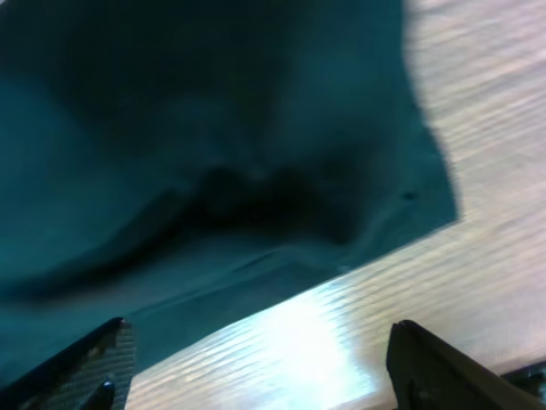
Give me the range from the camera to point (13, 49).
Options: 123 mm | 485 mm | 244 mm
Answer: 123 mm
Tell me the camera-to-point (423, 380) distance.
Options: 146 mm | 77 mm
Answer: 77 mm
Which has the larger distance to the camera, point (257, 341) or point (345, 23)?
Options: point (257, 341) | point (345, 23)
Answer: point (257, 341)
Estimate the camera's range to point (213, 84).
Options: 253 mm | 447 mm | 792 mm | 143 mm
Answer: 143 mm
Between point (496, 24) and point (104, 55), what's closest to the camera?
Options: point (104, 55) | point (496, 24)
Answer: point (104, 55)
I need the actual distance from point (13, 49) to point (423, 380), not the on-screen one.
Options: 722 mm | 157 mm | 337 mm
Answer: 157 mm
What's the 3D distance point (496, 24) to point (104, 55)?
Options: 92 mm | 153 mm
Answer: 153 mm
